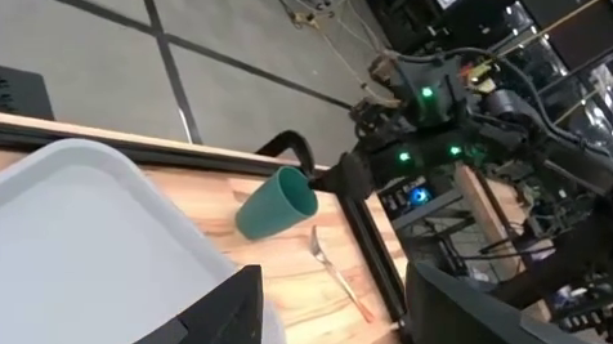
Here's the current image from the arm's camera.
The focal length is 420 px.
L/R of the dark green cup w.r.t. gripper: Left.
